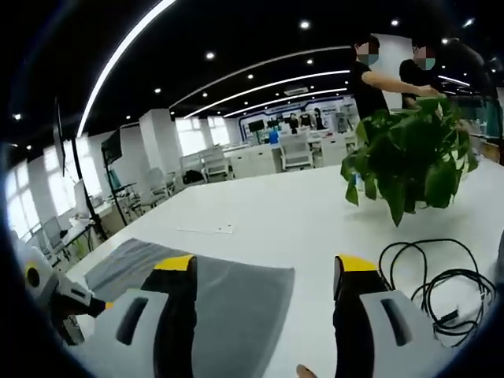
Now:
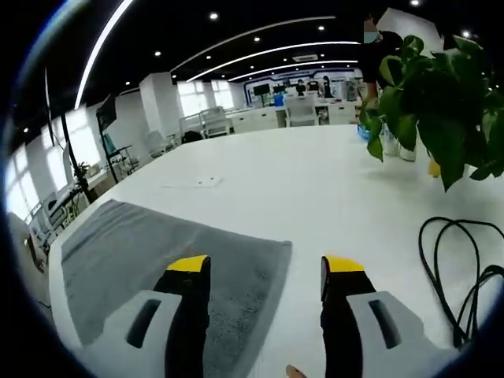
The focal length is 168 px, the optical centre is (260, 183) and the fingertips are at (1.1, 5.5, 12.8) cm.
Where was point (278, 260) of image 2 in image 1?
[284, 283]
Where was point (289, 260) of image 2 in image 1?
[293, 282]
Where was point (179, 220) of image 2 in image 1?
[212, 259]
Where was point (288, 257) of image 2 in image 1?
[292, 280]
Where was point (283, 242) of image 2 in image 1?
[288, 268]
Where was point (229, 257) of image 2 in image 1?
[248, 283]
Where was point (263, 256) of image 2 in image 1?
[273, 280]
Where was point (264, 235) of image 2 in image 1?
[274, 265]
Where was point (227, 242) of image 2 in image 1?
[248, 272]
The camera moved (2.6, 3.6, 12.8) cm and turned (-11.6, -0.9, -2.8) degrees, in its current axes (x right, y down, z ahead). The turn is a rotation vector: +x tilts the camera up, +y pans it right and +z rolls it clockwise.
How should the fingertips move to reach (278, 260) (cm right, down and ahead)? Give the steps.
Match in image 1: (284, 283)
Lens distortion: too large to triangulate
Depth by eye ≈ 18.0 cm
Right of the camera ≈ 2.0 cm
Down from the camera ≈ 9.0 cm
Offset = (right, down, depth) - fingertips = (2.0, 9.0, 18.0) - (1.1, 5.5, 12.8) = (0.9, 3.5, 5.2) cm
Between the fingers? no
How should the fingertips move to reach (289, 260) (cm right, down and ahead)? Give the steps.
Match in image 1: (293, 282)
Lens distortion: too large to triangulate
Depth by eye ≈ 17.7 cm
Right of the camera ≈ 3.3 cm
Down from the camera ≈ 8.8 cm
Offset = (right, down, depth) - fingertips = (3.3, 8.8, 17.7) - (1.1, 5.5, 12.8) = (2.2, 3.3, 4.9) cm
Between the fingers? no
